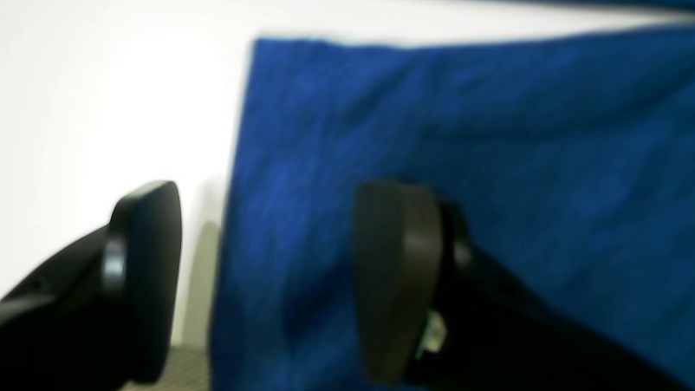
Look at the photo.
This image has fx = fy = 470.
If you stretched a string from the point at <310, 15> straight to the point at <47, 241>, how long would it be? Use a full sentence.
The 3D distance between the point at <310, 15> and the point at <47, 241> comes to 9.6 cm.
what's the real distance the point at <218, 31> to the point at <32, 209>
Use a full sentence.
distance from the point at <218, 31> to the point at <32, 209> is roughly 7.0 cm
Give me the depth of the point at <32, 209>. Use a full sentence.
From where the picture was taken, the point at <32, 209> is about 11.9 cm away.
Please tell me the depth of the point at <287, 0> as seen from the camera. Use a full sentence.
In camera coordinates, the point at <287, 0> has a depth of 13.4 cm.
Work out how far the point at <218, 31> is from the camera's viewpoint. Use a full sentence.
From where the picture was taken, the point at <218, 31> is about 13.0 cm away.
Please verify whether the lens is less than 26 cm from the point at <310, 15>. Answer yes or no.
Yes
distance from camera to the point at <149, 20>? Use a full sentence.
The distance between the lens and the point at <149, 20> is 12.6 cm.
